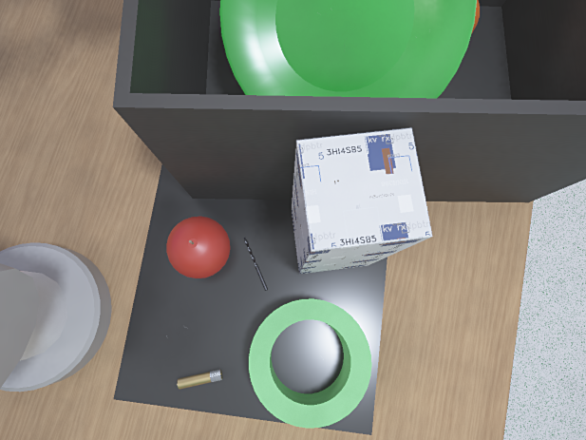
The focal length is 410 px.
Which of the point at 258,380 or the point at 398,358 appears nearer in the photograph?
the point at 258,380

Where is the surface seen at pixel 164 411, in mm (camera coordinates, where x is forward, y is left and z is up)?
(419, 130, -193)

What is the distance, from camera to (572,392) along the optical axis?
1195mm

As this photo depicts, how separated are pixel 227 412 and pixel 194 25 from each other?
39.4 centimetres

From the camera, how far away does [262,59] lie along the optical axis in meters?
0.376

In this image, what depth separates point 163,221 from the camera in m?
0.456

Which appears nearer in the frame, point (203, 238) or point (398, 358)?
point (203, 238)

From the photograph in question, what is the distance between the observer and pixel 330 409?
37.7cm

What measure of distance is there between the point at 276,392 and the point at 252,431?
0.235 ft

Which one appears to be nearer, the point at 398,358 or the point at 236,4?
the point at 236,4

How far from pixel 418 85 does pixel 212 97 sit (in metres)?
0.193

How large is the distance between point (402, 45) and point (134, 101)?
23.2cm

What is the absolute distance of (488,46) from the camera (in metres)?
0.505

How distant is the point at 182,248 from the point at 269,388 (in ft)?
0.501

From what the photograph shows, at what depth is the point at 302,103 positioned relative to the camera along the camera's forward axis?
250mm

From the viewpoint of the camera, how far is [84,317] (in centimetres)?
40.1

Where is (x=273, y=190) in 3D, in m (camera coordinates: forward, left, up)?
(0.427, 0.021, 0.030)

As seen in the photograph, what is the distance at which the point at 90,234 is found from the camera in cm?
45.2

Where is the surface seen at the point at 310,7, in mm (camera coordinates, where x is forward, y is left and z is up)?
(360, -15, 186)

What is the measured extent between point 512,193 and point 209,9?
406 millimetres

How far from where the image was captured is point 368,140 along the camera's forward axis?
264mm
